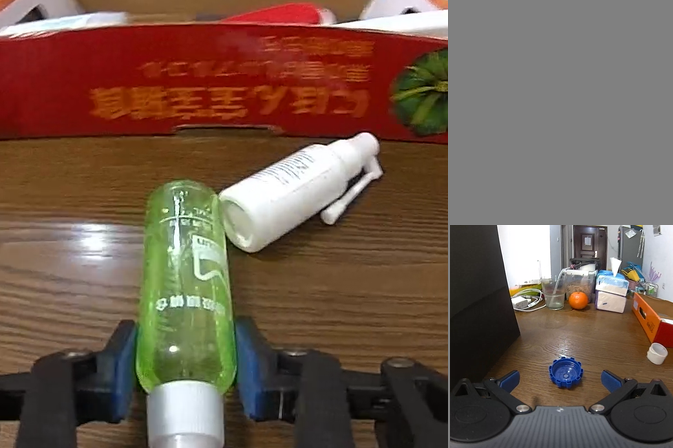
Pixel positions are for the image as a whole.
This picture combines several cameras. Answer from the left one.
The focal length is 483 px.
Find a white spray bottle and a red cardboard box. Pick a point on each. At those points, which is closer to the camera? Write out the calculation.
White spray bottle: pixel (292, 191), depth ≈ 19.6 cm
Red cardboard box: pixel (224, 92), depth ≈ 25.7 cm
Depths: 19.6 < 25.7
Closer: white spray bottle
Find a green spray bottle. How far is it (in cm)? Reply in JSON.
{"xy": [186, 288], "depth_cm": 13.5}
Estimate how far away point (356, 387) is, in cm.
8.6
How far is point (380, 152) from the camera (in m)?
0.263
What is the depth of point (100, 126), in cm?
27.6
